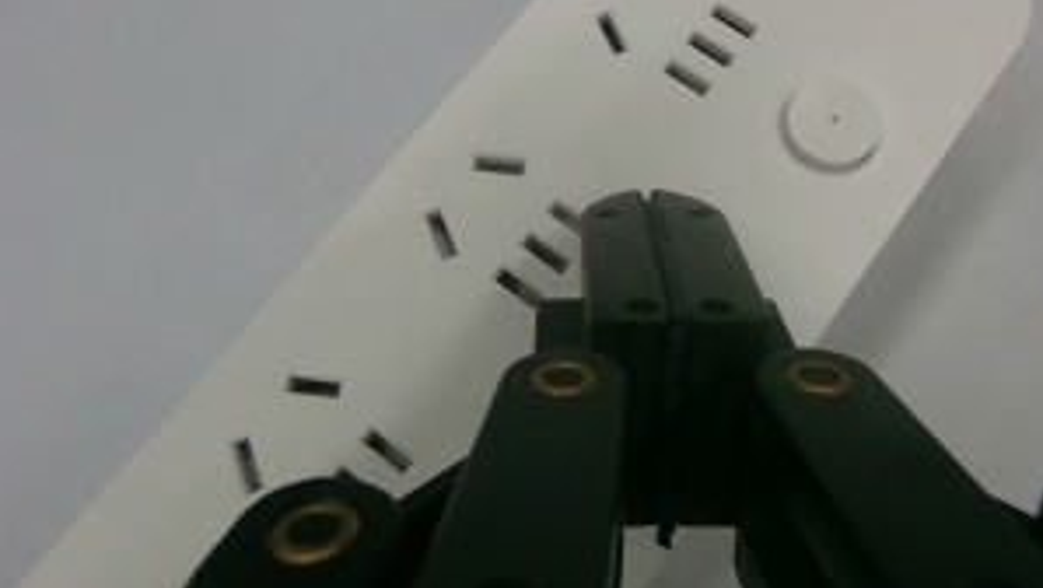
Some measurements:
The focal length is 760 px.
To grasp the round button, the gripper must open about 14 millimetres.
The round button sits 114 millimetres from the camera.
